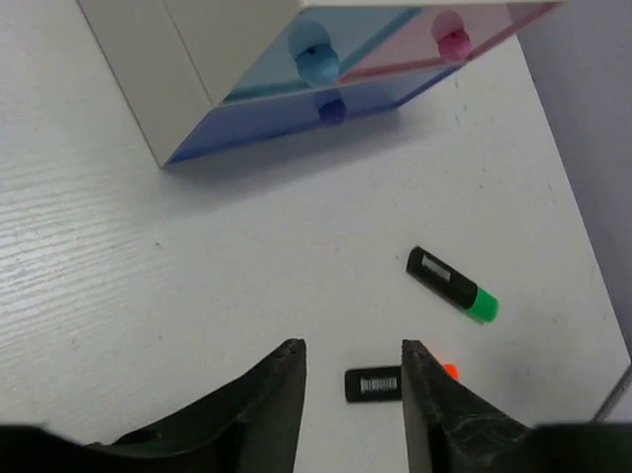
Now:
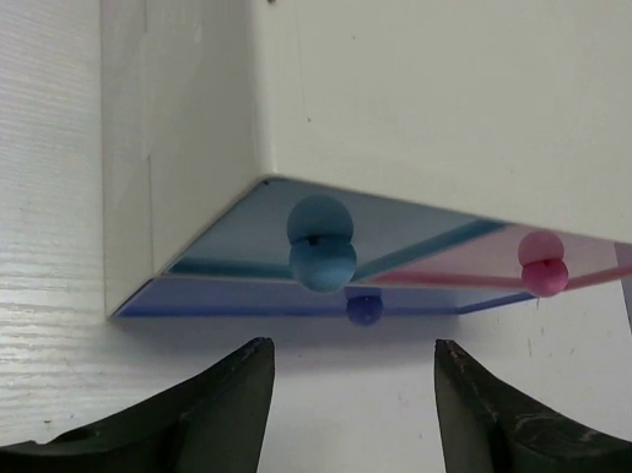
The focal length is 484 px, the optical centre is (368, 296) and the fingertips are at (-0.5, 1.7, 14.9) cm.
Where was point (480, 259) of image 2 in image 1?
[408, 44]
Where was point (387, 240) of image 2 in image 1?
[354, 38]
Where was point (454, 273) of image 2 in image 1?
[392, 63]
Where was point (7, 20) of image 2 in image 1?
out of view
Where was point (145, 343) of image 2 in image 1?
[189, 182]
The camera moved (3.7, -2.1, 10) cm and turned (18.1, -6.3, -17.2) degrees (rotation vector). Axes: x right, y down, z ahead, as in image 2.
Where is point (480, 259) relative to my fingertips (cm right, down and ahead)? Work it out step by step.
Same point in image 1: (408, 44)
Lens distortion: small, but the shift is too small to rely on once the turn is undone
Depth ≈ 18.2 cm
Right of the camera = (x − centre x) × depth / focal length = (480 − 368) × 18.2 / 484 = 4.2 cm
Down from the camera = (y − centre y) × depth / focal length = (259 − 296) × 18.2 / 484 = -1.4 cm
Offset = (right, down, depth) − fingertips = (4.2, -1.4, 18.2) − (-0.5, 1.7, 14.9) = (4.7, -3.1, 3.3) cm
If I closed now, would that point be between the fingertips? no
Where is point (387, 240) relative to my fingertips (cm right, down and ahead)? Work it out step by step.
Same point in image 1: (354, 38)
Lens distortion: small
With the camera's turn undone = (354, 38) rotated by (-18.1, 6.3, 17.2) degrees = (454, 222)
Disparity in x = 454 − 387 = 67 px
Pixels from centre = 454 − 368 = 86 px
Depth = (focal length × move right − pixels from centre × move ahead) / disparity = (484 × 3.7 − 86 × 10) / 67 = (1790.8 − 860) / 67 = 930.8 / 67 = 13.9 cm
Right of the camera = (x − centre x) × depth / focal length = (387 − 368) × 13.9 / 484 = 0.5 cm
Down from the camera = (y − centre y) × depth / focal length = (240 − 296) × 13.9 / 484 = -1.6 cm
Offset = (right, down, depth) − fingertips = (0.5, -1.6, 13.9) − (-0.5, 1.7, 14.9) = (1.0, -3.3, -1.0) cm
If I closed now, would that point be between the fingertips? no
